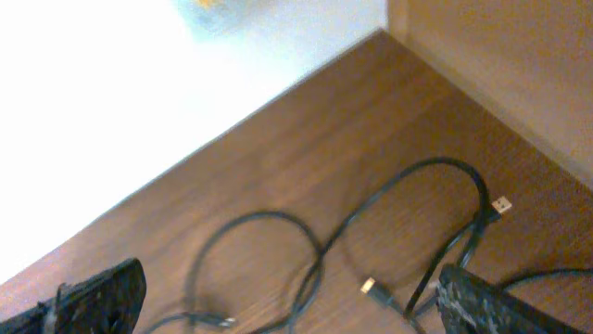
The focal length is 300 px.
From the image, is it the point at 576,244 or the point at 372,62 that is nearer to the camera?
the point at 576,244

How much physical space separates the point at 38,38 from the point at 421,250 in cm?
39.0

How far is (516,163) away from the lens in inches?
12.19

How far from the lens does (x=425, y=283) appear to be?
28.4 centimetres

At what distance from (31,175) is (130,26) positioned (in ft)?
0.680

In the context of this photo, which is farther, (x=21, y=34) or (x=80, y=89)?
(x=80, y=89)

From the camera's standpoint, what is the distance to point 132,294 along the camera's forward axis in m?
0.088

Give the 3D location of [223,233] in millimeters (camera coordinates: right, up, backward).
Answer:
(-84, -80, -362)

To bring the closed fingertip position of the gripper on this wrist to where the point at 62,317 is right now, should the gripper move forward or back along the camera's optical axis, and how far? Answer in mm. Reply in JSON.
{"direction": "back", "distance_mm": 33}

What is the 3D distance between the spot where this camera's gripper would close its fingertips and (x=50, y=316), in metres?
0.060

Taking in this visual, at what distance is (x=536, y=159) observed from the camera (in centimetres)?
30.7

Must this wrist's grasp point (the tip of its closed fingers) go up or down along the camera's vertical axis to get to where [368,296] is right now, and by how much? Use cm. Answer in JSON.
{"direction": "down", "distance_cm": 9.2}

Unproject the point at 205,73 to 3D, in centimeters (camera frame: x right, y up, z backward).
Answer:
(-10.3, 10.8, -34.9)

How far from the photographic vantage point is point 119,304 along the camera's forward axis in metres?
0.081

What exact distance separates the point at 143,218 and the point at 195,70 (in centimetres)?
20.8

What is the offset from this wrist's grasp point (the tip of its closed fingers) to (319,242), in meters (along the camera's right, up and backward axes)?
(0.028, -0.048, -0.232)

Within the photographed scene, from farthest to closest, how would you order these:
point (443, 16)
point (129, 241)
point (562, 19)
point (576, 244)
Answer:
1. point (129, 241)
2. point (443, 16)
3. point (576, 244)
4. point (562, 19)

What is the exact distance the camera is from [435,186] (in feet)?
1.052

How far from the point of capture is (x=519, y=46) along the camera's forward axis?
0.918 ft

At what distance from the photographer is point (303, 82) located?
0.430 meters

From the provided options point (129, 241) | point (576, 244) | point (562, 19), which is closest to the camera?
point (562, 19)

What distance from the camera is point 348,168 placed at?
1.167 ft

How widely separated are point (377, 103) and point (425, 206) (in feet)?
0.472

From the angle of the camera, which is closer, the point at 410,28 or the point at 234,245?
the point at 234,245

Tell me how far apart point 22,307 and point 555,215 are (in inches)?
24.64

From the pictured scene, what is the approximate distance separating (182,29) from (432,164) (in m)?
0.299

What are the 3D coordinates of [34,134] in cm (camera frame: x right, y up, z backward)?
(-26.2, 3.3, -30.1)
